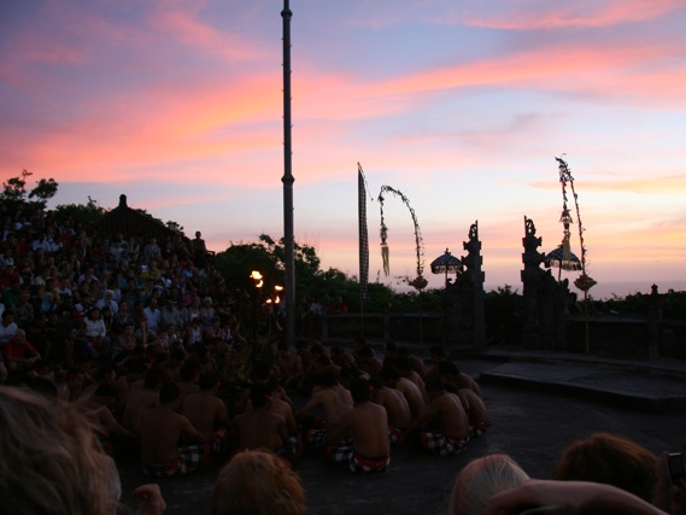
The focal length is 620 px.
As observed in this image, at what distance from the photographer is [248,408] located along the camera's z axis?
10.0 metres

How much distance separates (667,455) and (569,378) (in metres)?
12.9

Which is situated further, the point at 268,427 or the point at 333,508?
the point at 268,427

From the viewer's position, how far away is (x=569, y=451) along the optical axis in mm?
2768

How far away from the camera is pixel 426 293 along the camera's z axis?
34.2 m

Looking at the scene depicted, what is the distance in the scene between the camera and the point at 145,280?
20002 millimetres

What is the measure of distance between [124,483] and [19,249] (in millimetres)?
11583

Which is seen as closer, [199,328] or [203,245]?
[199,328]

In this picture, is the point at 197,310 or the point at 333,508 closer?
the point at 333,508

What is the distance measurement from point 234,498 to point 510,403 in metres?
11.1

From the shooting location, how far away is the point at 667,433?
33.1 feet

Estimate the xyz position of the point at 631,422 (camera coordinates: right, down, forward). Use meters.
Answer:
(5.14, 2.95, 10.91)

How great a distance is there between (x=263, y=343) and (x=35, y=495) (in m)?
13.8

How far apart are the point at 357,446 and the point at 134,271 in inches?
555

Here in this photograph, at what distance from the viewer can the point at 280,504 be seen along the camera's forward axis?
2895mm

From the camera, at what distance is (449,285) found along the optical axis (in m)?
21.6

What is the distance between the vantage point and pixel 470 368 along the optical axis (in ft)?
59.1

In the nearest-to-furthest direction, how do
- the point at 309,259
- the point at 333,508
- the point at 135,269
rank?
1. the point at 333,508
2. the point at 135,269
3. the point at 309,259

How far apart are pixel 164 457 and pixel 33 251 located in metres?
11.6

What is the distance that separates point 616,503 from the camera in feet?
4.54

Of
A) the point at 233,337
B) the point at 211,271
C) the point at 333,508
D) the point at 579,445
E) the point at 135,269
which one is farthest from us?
the point at 211,271

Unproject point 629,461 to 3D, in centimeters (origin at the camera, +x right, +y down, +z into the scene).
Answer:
(123, 87, 262)

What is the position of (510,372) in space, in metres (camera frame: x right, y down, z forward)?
(4.34, 2.97, 15.88)
